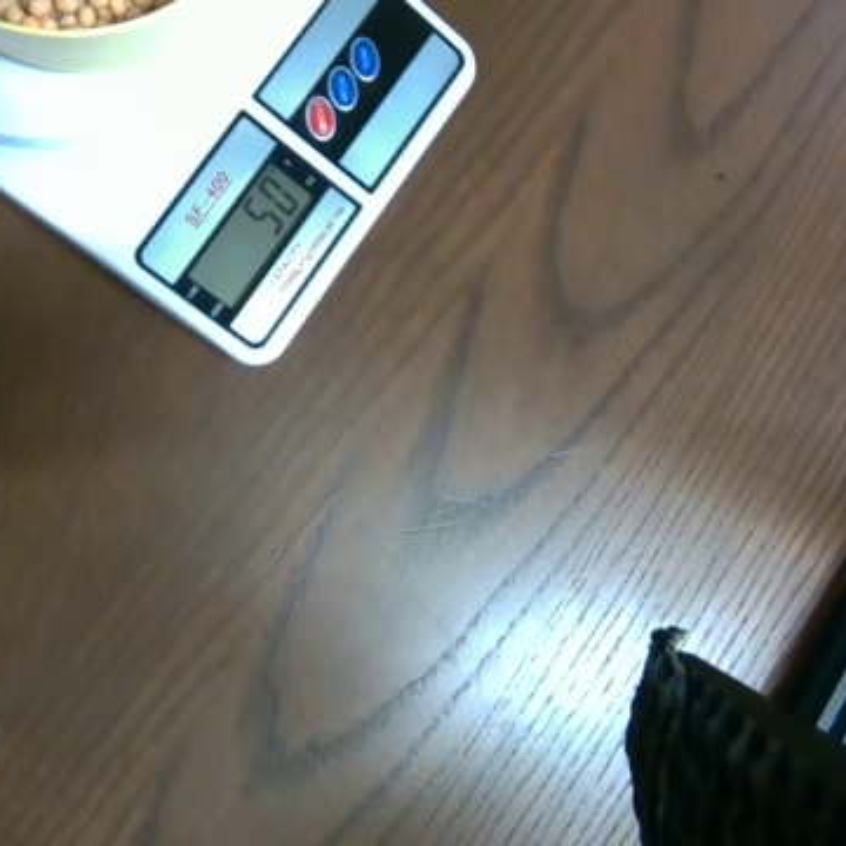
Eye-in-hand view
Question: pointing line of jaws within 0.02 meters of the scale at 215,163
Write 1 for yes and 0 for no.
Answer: 0

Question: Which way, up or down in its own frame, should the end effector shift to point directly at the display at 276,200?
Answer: In gripper coordinates, pointing straight at the display at 276,200 requires the gripper to move up.

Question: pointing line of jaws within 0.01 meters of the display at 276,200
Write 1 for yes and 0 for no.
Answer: 0

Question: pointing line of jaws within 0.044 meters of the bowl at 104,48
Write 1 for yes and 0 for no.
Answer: 0

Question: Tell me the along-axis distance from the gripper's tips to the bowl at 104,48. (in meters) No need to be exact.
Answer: Along where the gripper points, the separation between its tips and the bowl at 104,48 is 0.18 meters.

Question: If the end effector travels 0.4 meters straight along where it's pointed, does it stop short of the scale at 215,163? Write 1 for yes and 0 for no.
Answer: 0

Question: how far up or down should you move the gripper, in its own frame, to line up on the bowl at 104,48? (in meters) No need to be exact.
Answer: For the arm to point straight at the bowl at 104,48, its up/down shift in the gripper's own frame is 0.07 meters up.

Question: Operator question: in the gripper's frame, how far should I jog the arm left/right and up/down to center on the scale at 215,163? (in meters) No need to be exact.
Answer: To center the scale at 215,163 on the tool axis, the gripper moves 0.03 meters to the left and 0.04 meters up.

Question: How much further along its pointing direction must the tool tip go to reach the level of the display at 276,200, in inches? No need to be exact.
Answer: In the gripper's forward direction, the gap from the tips to the display at 276,200 measures 8 inches.

